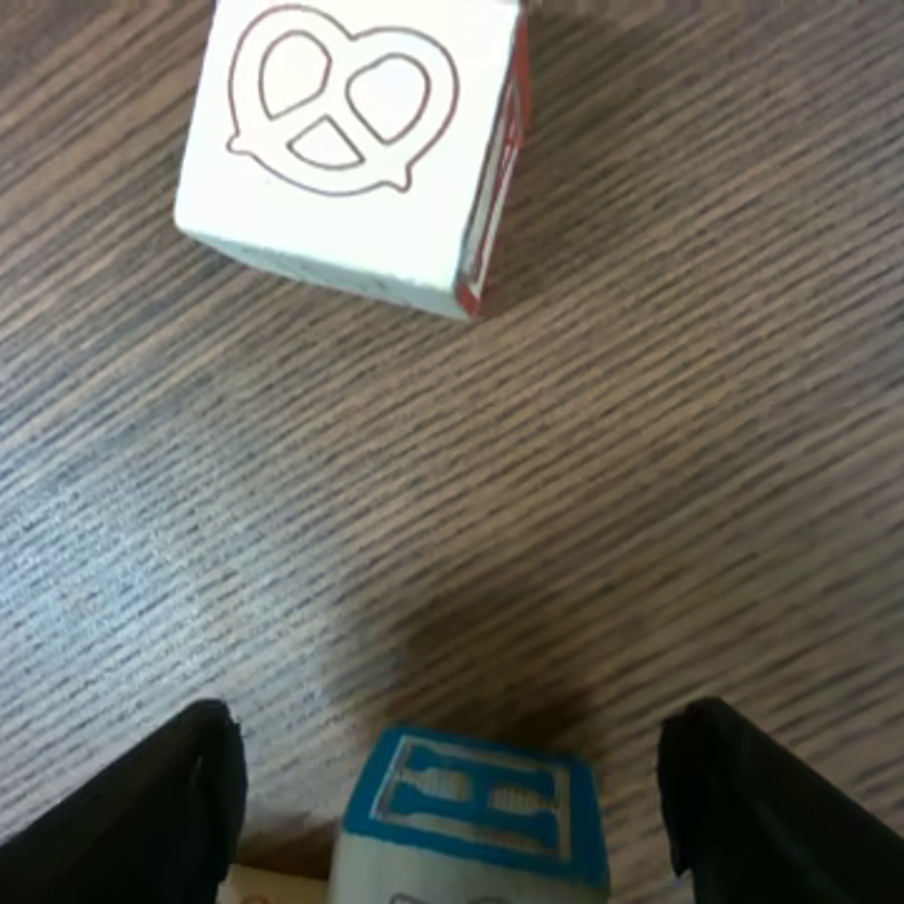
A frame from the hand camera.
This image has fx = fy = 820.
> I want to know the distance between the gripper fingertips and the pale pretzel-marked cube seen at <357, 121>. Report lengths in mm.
Approx. 69 millimeters
